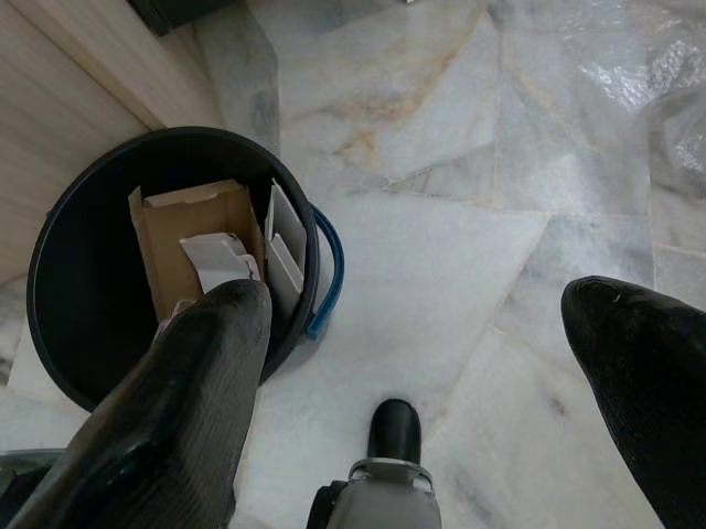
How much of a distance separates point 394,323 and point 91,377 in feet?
1.253

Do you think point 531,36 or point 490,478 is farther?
point 531,36

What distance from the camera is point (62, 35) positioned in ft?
1.125

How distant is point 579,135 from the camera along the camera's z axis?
683 mm

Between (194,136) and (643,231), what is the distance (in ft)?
2.003

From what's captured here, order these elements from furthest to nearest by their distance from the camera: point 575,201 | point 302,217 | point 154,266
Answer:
point 575,201 → point 154,266 → point 302,217

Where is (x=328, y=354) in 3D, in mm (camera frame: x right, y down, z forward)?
(-38, 133, 650)

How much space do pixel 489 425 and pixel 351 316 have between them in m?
0.239

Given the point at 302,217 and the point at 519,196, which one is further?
the point at 519,196

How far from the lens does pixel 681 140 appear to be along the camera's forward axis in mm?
661

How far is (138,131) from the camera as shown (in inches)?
18.47

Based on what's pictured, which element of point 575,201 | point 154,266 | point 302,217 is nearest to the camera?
point 302,217

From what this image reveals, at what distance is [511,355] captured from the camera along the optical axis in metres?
0.620

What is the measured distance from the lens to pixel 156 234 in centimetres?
51.8

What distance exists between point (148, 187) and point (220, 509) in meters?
0.483

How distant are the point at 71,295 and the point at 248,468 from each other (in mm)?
337

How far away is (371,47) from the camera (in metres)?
0.767

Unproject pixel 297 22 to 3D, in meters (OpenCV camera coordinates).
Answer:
(-0.103, -0.435, 0.807)

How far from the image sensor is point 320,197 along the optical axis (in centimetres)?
71.1

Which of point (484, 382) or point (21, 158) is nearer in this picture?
point (21, 158)

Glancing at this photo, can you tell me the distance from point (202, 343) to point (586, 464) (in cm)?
65.3

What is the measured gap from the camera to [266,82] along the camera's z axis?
782mm

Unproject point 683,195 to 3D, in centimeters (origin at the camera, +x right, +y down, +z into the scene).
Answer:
(47.4, -9.7, 64.3)
